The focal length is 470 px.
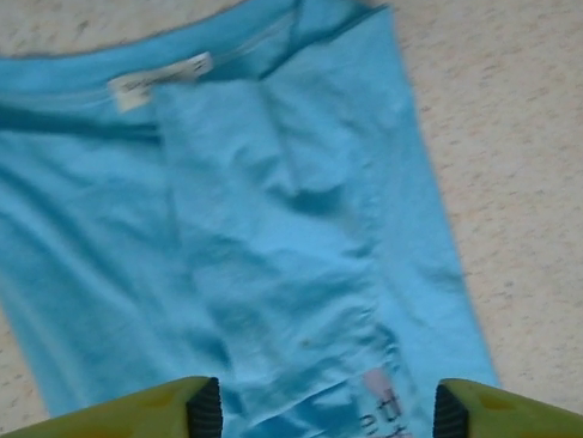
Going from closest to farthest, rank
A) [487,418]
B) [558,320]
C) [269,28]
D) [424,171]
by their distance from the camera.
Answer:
[487,418]
[269,28]
[424,171]
[558,320]

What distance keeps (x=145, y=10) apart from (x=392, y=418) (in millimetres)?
266

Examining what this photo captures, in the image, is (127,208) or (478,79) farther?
(478,79)

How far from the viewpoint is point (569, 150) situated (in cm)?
33.1

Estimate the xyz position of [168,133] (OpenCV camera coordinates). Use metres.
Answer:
(-0.060, -0.042, 0.231)

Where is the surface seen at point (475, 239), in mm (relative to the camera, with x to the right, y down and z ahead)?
(123, 14, 302)

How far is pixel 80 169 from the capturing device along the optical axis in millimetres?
225

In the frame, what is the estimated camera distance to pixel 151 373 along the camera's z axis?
9.22 inches

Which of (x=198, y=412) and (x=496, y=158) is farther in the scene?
(x=496, y=158)

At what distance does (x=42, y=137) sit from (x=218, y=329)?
0.399ft

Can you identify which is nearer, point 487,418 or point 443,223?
point 487,418

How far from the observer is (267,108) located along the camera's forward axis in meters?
0.245

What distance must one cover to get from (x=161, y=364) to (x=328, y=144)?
0.484 ft

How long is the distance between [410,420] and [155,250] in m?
0.187

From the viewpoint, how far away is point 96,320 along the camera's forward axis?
0.744 feet

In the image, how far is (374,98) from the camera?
10.78 inches

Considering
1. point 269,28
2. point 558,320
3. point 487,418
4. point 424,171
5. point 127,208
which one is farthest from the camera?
point 558,320

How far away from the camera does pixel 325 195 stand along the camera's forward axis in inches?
10.28

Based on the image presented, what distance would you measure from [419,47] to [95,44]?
0.605 feet

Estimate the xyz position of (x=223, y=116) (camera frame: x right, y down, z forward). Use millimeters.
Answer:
(-34, -51, 235)

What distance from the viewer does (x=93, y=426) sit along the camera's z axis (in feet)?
0.235

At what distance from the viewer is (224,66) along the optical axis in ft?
0.805

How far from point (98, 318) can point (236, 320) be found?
0.215 ft
